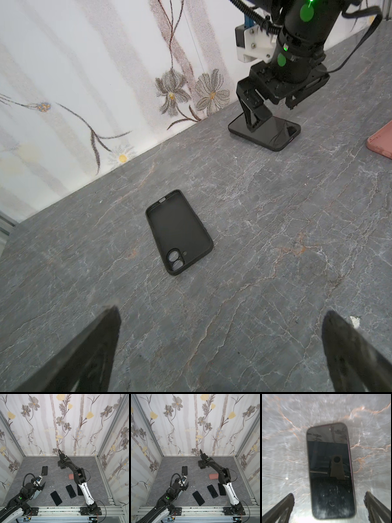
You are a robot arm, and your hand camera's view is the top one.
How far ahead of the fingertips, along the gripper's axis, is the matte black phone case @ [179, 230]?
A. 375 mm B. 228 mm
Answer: B
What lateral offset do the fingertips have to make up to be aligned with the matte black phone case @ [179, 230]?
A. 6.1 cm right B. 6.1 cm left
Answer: B
